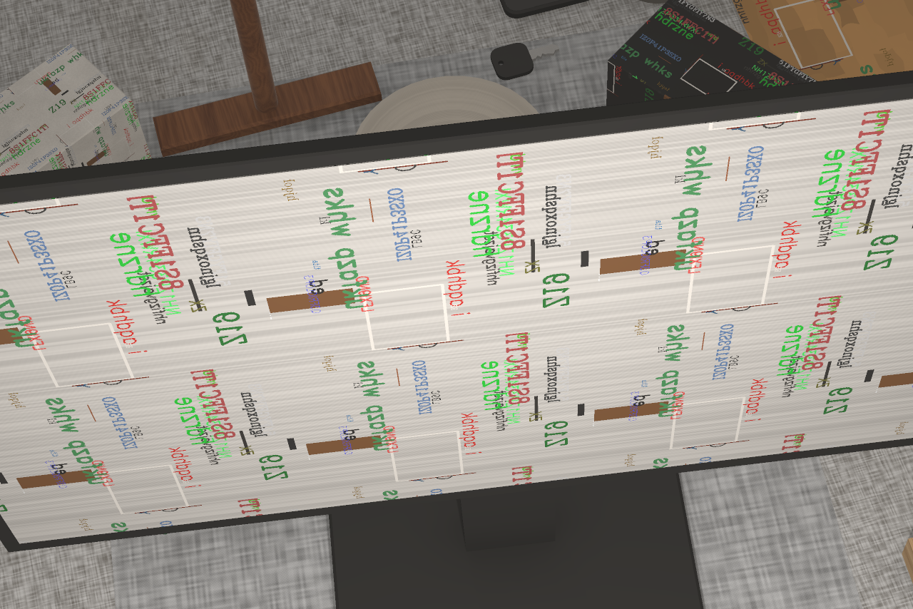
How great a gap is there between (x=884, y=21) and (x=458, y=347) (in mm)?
1765

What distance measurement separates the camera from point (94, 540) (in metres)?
1.039

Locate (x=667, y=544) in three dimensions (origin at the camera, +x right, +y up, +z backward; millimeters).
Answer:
(129, -147, -1132)

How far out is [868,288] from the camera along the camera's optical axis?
0.883 m

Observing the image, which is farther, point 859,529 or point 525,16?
point 525,16

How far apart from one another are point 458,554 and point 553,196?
0.406 meters

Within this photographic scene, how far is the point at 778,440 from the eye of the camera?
102.0cm

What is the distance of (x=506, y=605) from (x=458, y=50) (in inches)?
16.90

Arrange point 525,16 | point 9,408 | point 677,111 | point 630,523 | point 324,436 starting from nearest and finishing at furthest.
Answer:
point 677,111 < point 9,408 < point 324,436 < point 630,523 < point 525,16

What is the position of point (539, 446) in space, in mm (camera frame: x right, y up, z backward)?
(45, -76, -994)

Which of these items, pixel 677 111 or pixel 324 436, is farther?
pixel 324 436

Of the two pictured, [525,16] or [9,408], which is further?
[525,16]

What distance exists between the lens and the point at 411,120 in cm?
129.8

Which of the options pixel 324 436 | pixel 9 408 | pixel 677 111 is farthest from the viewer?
pixel 324 436

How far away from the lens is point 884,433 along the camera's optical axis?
102.7cm

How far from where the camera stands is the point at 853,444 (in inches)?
40.79

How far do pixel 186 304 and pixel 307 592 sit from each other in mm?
359

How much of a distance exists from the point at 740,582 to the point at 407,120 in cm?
40.1

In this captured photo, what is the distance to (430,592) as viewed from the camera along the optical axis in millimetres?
1123

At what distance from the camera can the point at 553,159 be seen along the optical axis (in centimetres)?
76.0

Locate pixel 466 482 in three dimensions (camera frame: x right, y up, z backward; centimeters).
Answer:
(0.5, -9.8, -102.4)

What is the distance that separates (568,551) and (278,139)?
37.5cm

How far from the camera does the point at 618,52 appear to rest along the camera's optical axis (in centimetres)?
106.5
